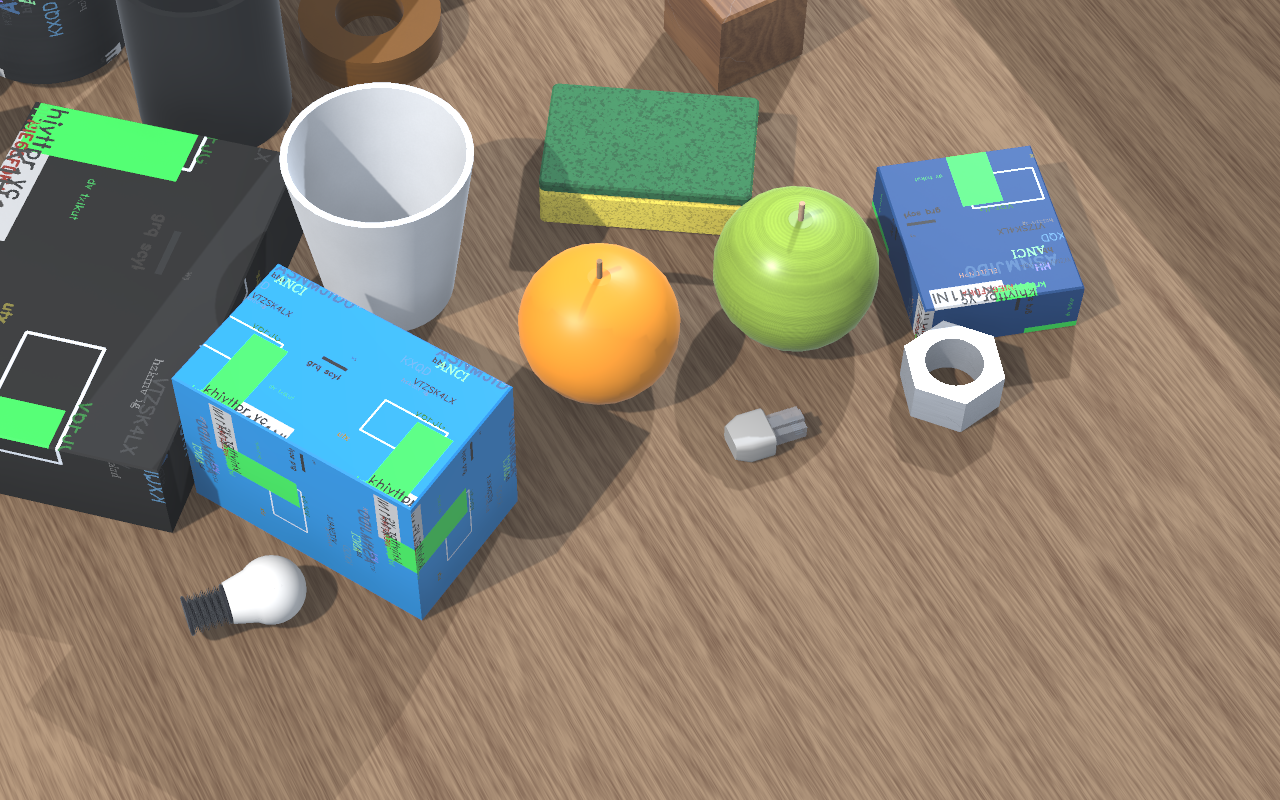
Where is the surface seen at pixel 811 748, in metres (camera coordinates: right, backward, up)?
(0.066, -0.994, -0.135)

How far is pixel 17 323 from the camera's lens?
3.458ft

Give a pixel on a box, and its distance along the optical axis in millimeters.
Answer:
(120,300), 1062 millimeters

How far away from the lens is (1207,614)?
103.2 cm

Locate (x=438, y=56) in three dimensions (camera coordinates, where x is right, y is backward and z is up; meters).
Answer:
(-0.095, -1.207, 0.161)

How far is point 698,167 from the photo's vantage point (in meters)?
1.13

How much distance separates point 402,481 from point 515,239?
0.674 feet

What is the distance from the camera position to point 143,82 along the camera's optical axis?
3.748ft

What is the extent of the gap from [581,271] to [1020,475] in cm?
20.2

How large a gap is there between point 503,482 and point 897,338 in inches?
7.62

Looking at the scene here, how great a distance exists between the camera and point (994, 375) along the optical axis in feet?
3.53

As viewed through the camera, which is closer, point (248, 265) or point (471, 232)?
point (248, 265)

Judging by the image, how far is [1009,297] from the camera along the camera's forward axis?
3.583ft

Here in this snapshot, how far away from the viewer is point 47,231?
3.554 feet

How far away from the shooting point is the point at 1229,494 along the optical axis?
3.500 feet

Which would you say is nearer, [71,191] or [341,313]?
[341,313]

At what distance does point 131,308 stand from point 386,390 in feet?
0.44

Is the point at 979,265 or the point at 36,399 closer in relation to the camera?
the point at 36,399
